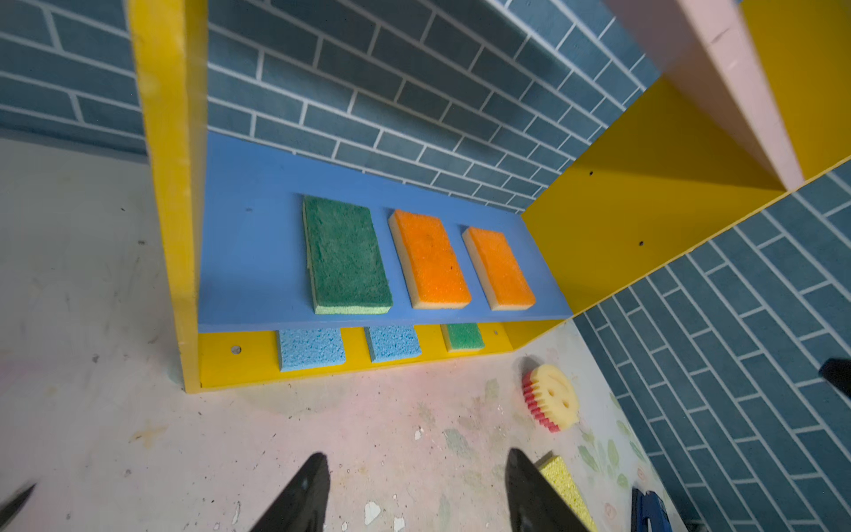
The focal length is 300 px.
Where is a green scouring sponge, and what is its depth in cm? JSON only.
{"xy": [350, 287], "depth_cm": 26.7}
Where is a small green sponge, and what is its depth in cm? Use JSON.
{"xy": [462, 335], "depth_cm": 49.5}
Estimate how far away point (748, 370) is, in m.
0.56
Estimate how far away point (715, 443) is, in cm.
60.4
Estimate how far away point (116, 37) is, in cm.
32.3
